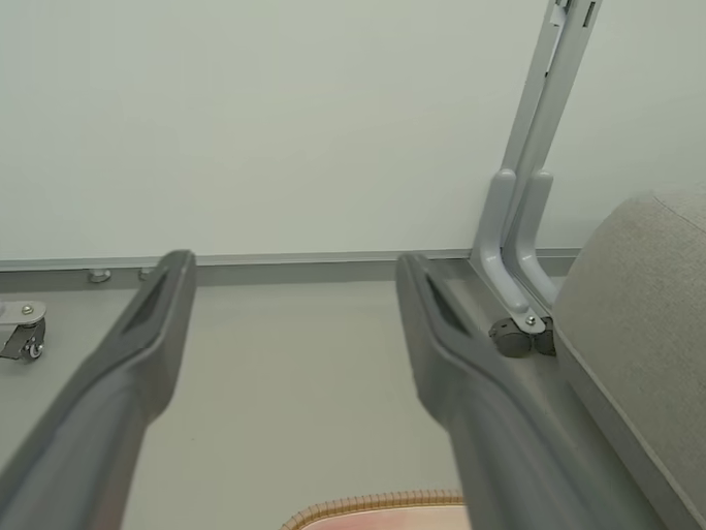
- Is the spot at (580, 232) set back farther from the camera than the spot at (673, 288)?
- yes
- What depth does the camera see the spot at (595, 21) at? (in metres) No need to be exact.
- 0.75 meters
- Is the spot at (24, 42) or is the spot at (187, 133) the farther one from the camera?
- the spot at (187, 133)
